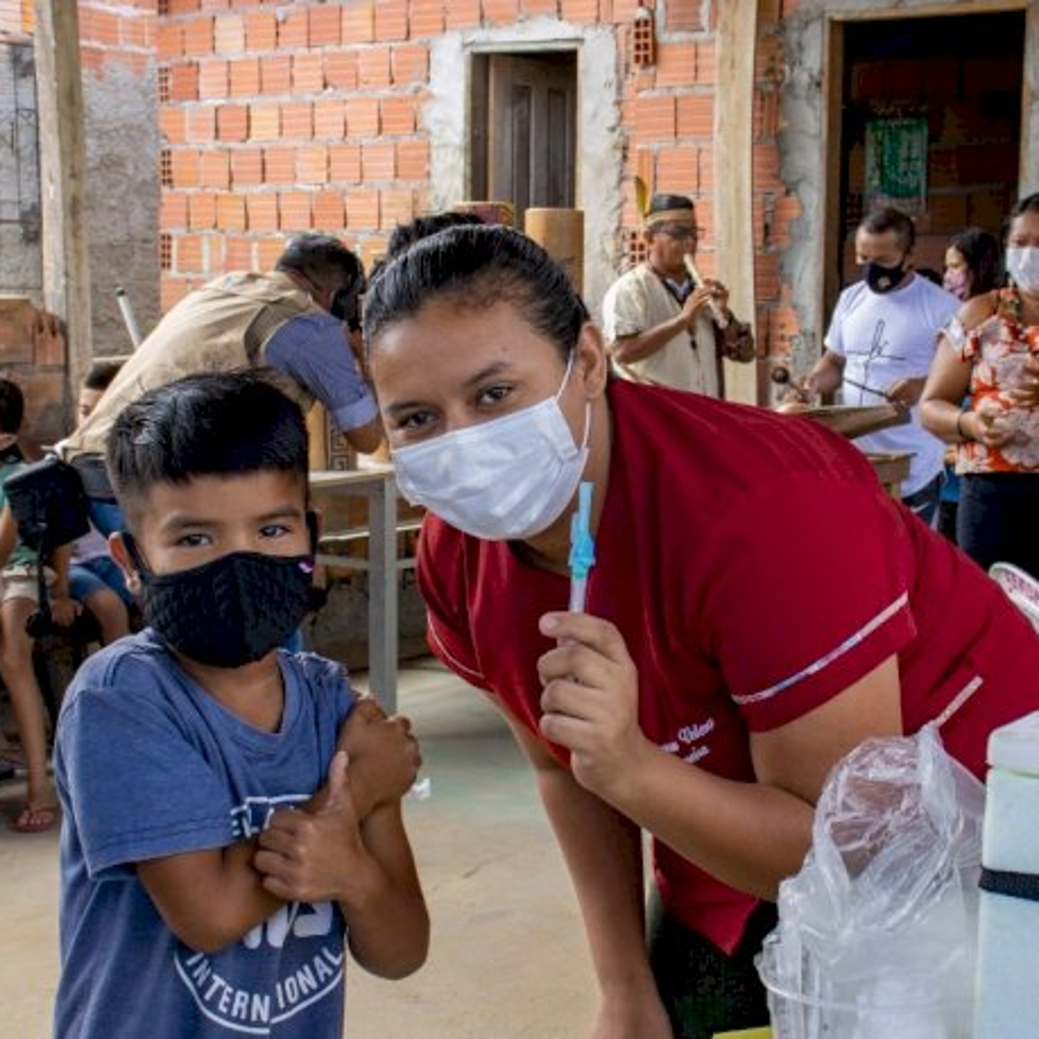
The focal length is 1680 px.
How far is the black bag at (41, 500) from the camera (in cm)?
436.3
